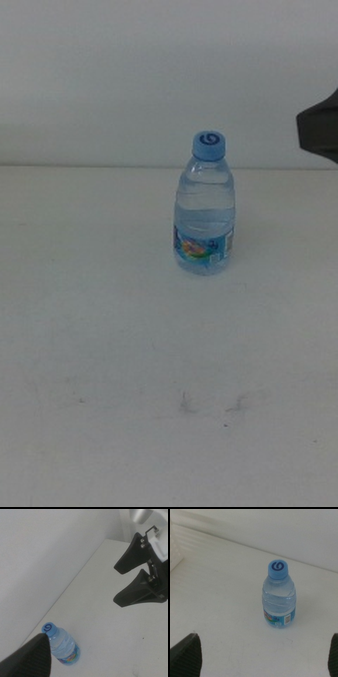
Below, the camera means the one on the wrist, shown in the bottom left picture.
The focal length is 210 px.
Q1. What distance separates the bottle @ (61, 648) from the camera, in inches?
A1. 20.3 inches

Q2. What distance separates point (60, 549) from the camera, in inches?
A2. 28.1 inches

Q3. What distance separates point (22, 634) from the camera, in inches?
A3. 27.2 inches

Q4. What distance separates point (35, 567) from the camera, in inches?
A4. 25.7 inches

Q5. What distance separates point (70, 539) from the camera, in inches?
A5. 29.0 inches

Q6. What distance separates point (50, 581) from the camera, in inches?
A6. 28.3 inches

